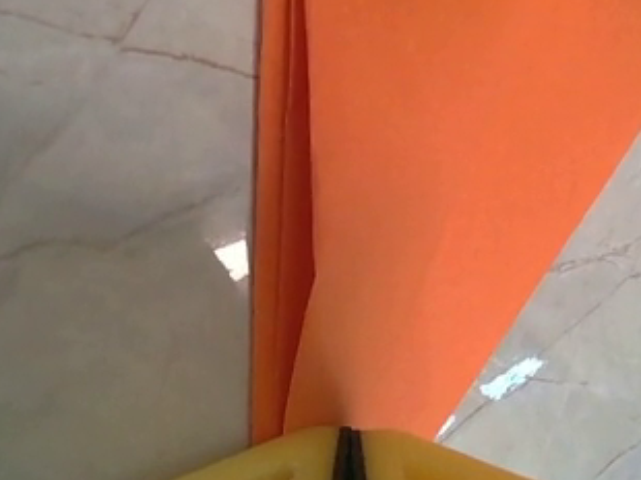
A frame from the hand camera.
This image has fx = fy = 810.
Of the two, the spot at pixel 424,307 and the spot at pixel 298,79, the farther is the spot at pixel 424,307.
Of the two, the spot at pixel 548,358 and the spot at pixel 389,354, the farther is the spot at pixel 548,358.
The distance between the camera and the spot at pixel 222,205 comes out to 0.077 meters.
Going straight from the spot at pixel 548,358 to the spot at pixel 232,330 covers 0.057 meters.
